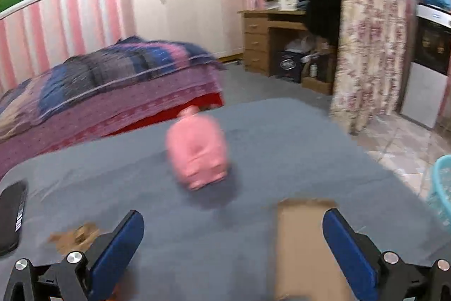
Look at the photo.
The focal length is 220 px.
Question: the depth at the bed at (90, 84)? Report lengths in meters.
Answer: 0.868

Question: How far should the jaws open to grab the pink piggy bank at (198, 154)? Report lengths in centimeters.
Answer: 7.8

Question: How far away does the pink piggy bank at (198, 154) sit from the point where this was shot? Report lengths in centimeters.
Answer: 25.2

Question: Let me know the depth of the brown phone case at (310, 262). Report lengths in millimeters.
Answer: 186

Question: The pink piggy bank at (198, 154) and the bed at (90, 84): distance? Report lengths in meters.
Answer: 0.949

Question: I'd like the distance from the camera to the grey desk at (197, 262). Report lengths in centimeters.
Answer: 19.7

